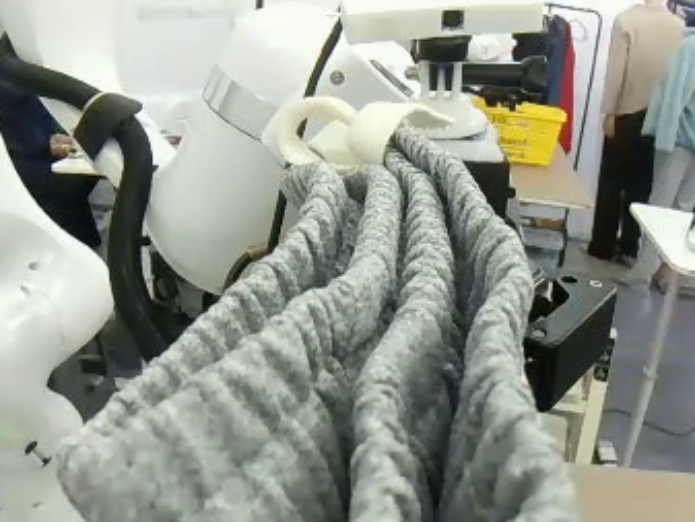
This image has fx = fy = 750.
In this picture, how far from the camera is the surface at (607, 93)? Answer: 3.97 m
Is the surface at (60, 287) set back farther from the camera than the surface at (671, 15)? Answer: nope
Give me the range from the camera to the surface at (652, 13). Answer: 3.74 m
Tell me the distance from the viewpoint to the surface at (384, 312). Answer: 0.09 m
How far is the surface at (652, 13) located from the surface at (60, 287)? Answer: 3.87 m
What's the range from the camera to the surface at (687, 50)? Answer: 3.37 m
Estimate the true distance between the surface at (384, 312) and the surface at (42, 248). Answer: 0.67 m
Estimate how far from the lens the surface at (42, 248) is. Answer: 0.69 m
